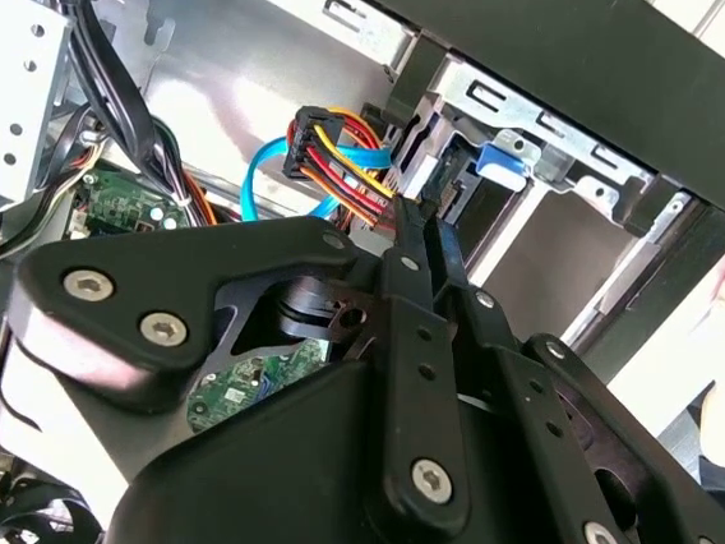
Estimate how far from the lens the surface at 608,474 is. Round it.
10 centimeters, roughly.

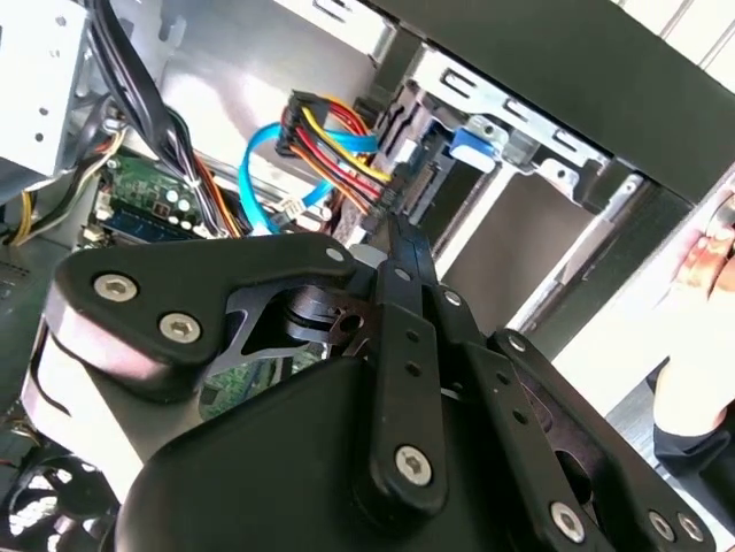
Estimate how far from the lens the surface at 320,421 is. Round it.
7 centimeters, roughly.

